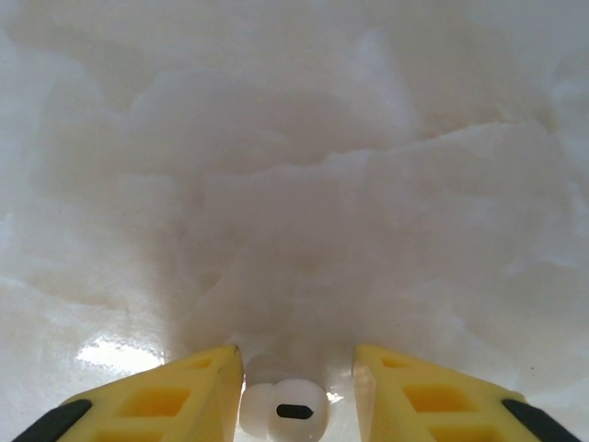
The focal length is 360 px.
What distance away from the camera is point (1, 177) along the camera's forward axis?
80 millimetres

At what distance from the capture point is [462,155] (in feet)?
0.274

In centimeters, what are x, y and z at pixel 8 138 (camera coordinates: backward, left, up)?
(-7.9, 6.3, 1.9)

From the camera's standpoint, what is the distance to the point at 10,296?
8.6 cm

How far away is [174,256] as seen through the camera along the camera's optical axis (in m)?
0.086

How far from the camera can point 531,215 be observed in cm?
8.7

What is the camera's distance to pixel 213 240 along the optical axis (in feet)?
0.280

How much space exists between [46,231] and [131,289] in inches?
0.92

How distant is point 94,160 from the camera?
0.080 m

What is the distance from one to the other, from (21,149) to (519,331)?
0.421 feet

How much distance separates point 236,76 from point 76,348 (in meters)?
0.077

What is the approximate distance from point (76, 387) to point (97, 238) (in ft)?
0.134

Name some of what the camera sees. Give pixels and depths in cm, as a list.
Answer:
- white earbud (283, 410): 8.2 cm

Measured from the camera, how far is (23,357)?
0.090m

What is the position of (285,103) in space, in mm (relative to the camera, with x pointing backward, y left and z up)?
(-79, 2, 27)
